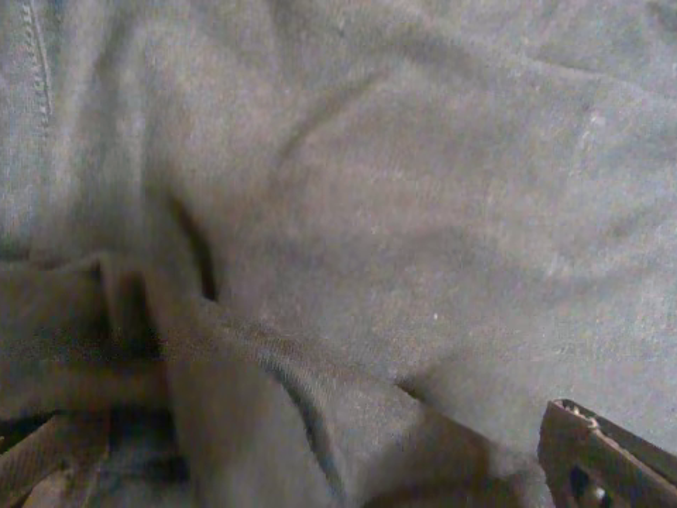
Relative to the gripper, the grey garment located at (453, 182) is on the right.
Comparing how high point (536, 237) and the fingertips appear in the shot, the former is higher.
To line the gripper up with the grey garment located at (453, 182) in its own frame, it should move 43 mm to the right and 27 mm up.
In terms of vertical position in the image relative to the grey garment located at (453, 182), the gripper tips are further down.
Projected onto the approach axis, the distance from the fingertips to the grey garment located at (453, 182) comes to 76 mm.
